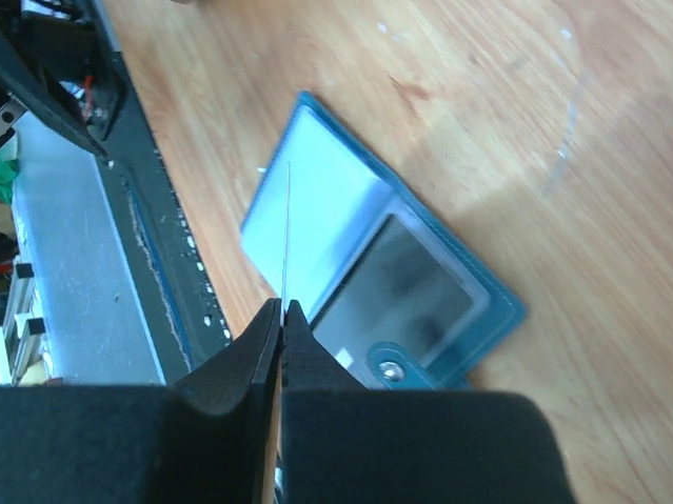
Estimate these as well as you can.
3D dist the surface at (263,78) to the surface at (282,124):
3.5 cm
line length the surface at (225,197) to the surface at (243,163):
3.1 cm
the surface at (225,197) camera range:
31.1 cm
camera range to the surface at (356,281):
21.7 cm
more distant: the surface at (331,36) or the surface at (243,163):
The surface at (243,163)
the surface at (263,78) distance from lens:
27.4 cm
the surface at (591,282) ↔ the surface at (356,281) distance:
9.6 cm
